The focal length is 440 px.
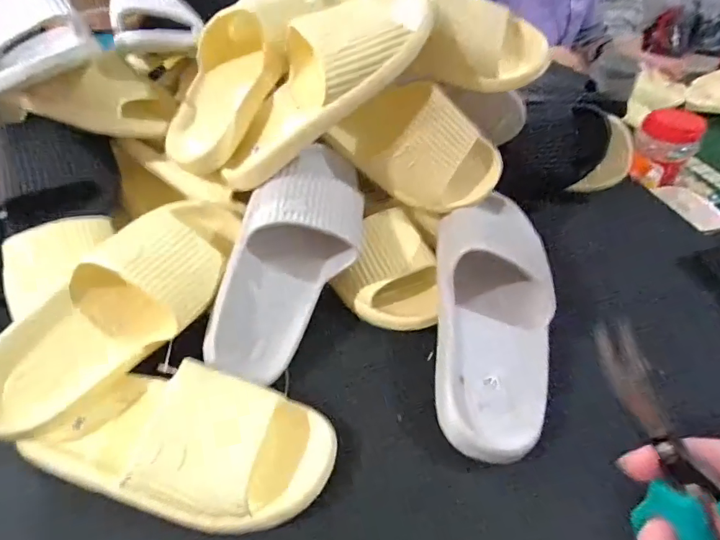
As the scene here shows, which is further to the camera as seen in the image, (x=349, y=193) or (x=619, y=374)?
(x=619, y=374)

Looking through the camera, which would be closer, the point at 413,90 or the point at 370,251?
the point at 413,90

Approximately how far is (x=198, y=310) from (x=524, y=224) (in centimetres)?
36.2

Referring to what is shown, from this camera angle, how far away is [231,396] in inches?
13.71

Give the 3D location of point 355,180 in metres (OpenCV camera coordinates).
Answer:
(-0.007, -0.102, 0.512)

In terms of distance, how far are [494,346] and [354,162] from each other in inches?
9.42

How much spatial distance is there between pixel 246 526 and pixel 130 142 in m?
0.410

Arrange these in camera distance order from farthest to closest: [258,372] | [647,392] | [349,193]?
[647,392] → [349,193] → [258,372]

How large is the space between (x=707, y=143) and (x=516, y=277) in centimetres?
100.0

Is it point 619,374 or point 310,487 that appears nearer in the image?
point 310,487

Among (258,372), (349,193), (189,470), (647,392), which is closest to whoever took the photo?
(189,470)

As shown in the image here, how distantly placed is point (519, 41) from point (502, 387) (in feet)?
1.156

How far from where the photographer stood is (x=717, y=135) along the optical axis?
3.711 ft

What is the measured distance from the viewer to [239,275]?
40.2 cm

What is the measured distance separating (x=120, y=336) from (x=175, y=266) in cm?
8.2

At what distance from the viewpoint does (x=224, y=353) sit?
0.383 m

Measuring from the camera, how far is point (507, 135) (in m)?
0.497

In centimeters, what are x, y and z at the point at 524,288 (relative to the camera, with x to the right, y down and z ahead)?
(15.1, 1.8, 42.5)

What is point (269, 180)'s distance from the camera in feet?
1.415

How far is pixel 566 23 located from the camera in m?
1.276

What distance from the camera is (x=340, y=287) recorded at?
0.485 metres

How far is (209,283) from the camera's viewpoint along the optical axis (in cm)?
39.1

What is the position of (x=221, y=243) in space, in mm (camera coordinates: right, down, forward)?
(-144, -27, 448)
